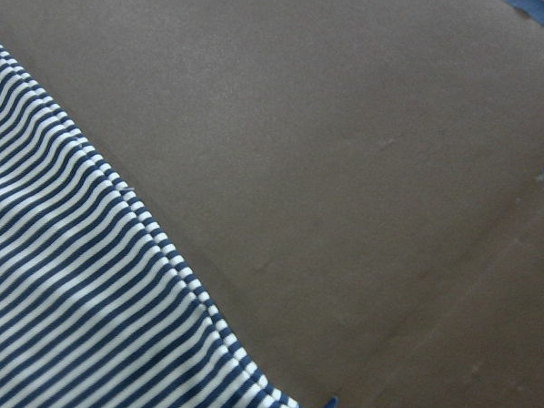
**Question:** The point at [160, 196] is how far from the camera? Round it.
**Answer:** Roughly 7in

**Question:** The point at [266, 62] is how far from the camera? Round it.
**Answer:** Roughly 8in

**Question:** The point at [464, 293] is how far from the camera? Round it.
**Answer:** Roughly 6in

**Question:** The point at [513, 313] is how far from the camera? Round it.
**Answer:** Roughly 6in

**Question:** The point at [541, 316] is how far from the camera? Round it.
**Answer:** Roughly 6in

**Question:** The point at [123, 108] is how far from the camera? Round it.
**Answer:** Roughly 8in

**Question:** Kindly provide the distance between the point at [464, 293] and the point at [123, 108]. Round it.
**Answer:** Roughly 7in

